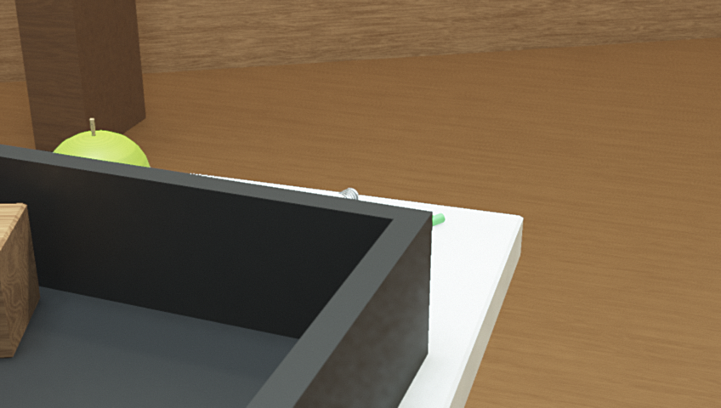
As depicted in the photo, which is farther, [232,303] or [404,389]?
[232,303]

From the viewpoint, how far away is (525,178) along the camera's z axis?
2.980m

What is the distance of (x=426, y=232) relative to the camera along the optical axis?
45.6cm

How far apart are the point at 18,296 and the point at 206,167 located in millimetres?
2586

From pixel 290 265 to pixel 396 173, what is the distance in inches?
99.83

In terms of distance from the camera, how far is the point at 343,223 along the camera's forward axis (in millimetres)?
464

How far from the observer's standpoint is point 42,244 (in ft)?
1.748

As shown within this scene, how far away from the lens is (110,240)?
20.32 inches

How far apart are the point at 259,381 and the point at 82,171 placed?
0.447 ft

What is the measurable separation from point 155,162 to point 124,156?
2543 millimetres

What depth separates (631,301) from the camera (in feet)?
7.709

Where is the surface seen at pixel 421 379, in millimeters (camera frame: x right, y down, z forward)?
(28, 80, 474)

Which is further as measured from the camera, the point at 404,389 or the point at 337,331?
the point at 404,389

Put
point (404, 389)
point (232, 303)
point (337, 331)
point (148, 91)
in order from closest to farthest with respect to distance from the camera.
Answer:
1. point (337, 331)
2. point (404, 389)
3. point (232, 303)
4. point (148, 91)

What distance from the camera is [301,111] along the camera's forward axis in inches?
137.53

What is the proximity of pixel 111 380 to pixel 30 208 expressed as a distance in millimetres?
112

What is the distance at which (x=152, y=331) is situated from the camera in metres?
0.506

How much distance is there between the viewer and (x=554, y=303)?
2.342 m

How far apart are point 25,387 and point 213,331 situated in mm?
91

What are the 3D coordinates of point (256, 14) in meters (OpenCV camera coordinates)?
(-0.388, -0.706, 3.871)

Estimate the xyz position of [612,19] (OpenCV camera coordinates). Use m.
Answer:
(1.018, -0.743, 4.190)

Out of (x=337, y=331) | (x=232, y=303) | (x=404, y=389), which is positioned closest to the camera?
(x=337, y=331)
